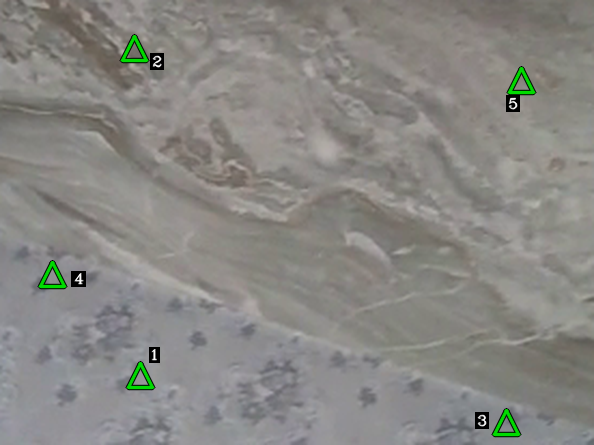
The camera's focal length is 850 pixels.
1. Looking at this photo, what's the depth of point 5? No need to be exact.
Approximately 34 centimetres.
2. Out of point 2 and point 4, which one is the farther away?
Point 4.
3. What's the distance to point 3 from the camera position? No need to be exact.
Approximately 53 centimetres.
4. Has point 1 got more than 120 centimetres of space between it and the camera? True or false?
False.
